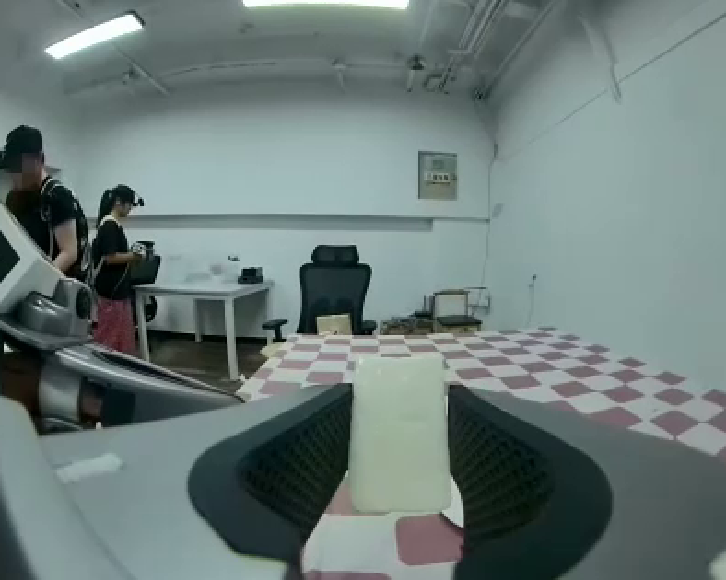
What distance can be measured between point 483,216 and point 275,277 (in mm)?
2485

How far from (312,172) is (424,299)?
1.91 meters

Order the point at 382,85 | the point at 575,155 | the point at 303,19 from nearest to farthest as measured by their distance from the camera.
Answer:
1. the point at 575,155
2. the point at 303,19
3. the point at 382,85

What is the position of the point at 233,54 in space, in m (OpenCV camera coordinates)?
(-1.508, -2.462, 2.278)

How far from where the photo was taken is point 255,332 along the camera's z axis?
3.18 m

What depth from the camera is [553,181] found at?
5.883 ft

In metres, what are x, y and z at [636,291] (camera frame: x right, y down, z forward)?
(1.500, 0.061, 1.112)

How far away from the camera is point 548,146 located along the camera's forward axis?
70.84 inches

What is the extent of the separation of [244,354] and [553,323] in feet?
9.68

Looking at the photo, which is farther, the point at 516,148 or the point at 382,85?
the point at 382,85

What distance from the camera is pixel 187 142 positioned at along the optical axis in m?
2.83

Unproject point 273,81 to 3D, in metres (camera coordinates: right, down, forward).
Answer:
(-1.143, -2.413, 2.725)

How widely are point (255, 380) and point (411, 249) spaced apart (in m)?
2.64

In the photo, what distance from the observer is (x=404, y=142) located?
2.82 metres

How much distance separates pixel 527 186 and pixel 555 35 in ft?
4.58

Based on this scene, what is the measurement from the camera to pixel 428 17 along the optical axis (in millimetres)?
1542

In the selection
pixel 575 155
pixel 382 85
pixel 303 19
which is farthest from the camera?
pixel 382 85

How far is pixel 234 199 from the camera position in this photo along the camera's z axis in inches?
115.04

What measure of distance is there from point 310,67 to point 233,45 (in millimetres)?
911

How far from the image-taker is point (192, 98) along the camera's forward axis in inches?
108.41

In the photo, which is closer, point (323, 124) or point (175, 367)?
point (175, 367)

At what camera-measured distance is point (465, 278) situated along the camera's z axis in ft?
10.03

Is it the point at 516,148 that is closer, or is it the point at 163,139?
the point at 516,148
